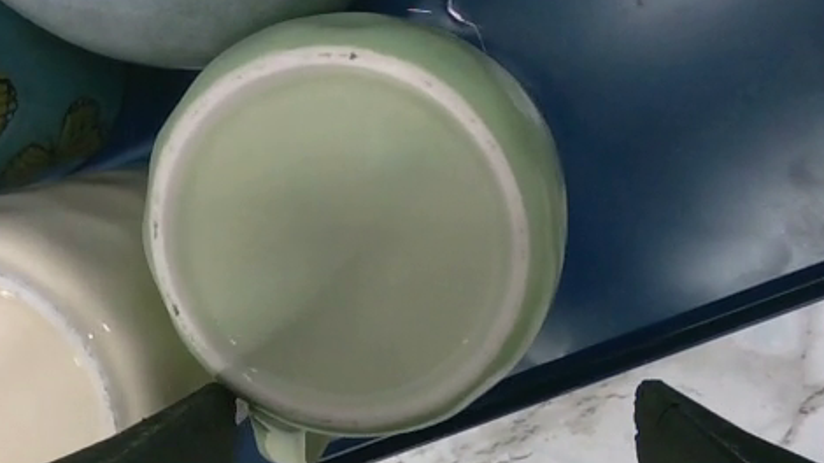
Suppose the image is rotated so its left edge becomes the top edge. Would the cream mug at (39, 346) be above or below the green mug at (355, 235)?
above

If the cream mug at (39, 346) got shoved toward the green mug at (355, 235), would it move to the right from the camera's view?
yes

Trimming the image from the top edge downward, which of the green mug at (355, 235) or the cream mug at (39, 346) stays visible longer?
the cream mug

